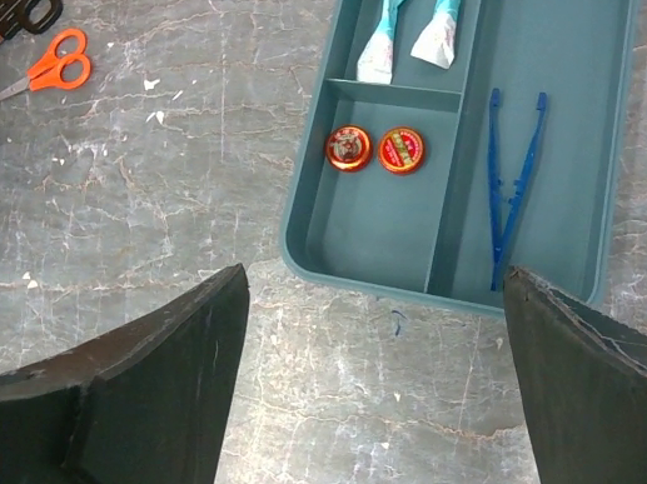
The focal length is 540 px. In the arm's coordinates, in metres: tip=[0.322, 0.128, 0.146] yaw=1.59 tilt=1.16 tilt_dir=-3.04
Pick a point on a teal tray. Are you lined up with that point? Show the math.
Teal tray: pixel (572, 39)
Spot straight below the gripper: (427, 314)
Offset right in the picture ~ 0.085 m
Offset up in the picture ~ 0.146 m
Picture right, in the arm's axes = (cos(yaw), sin(yaw)) = (cos(1.59), sin(1.59)) = (-0.019, 1.000)
Picture up, in the arm's axes = (-sin(yaw), cos(yaw)) = (-1.000, -0.019)
Move = offset right * picture right + offset up * picture up = 0.085 * (-0.019, 1.000) + 0.146 * (-1.000, -0.019) = (-0.148, 0.082) m
Goal = tip + move = (0.322, 0.128) + (-0.148, 0.082) = (0.174, 0.210) m
Distance to move = sqrt((-0.148)**2 + 0.082**2) = 0.169 m
Lined up (within 0.02 m)? 0.169 >= 0.02, so no
